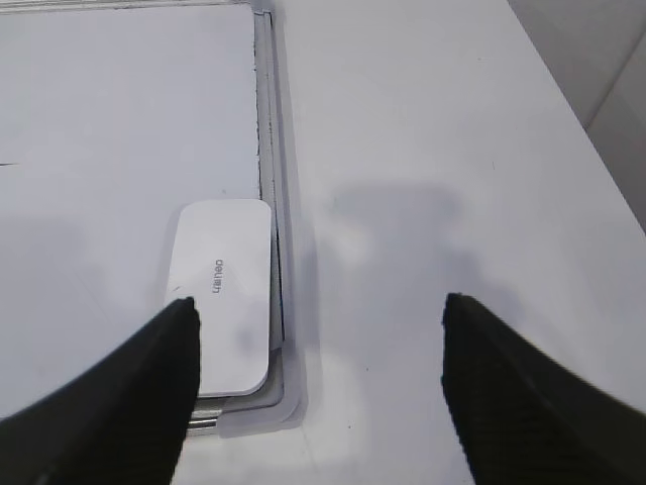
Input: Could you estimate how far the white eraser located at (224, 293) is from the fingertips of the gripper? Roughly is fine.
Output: 17 centimeters.
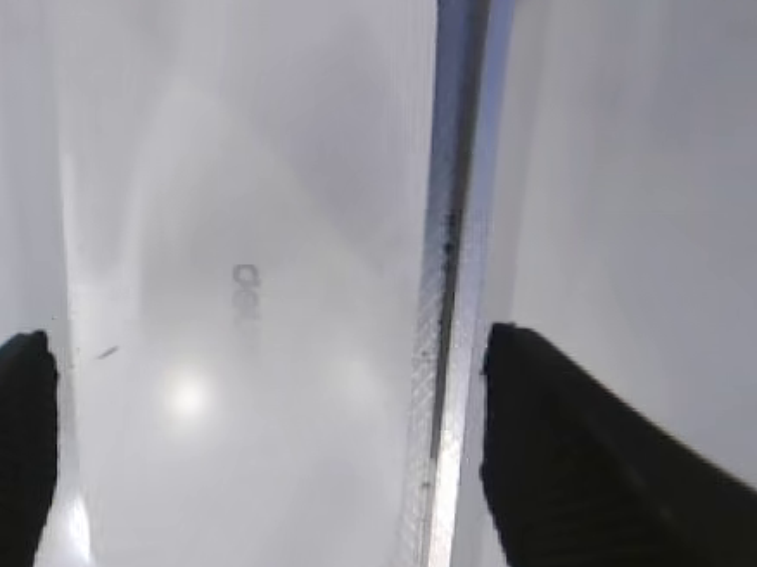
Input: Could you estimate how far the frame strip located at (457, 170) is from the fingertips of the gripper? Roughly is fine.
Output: 9 centimeters.
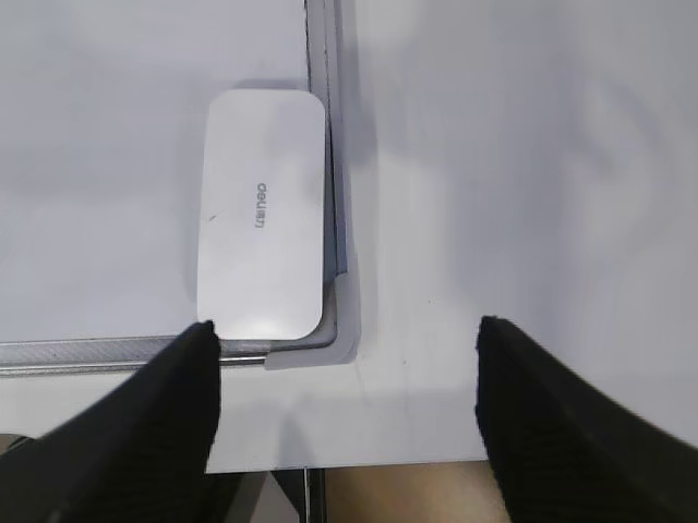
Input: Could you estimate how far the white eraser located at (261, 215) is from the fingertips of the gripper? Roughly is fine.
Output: 15 centimeters.
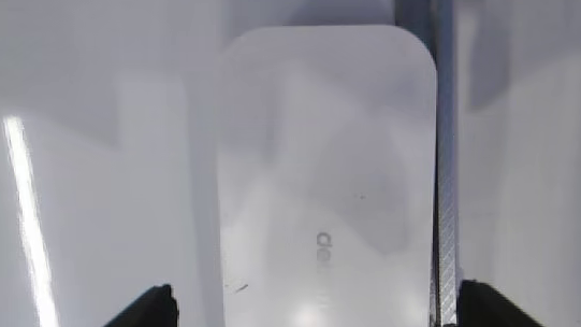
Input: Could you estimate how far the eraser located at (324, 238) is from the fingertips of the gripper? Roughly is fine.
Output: 5 centimeters.
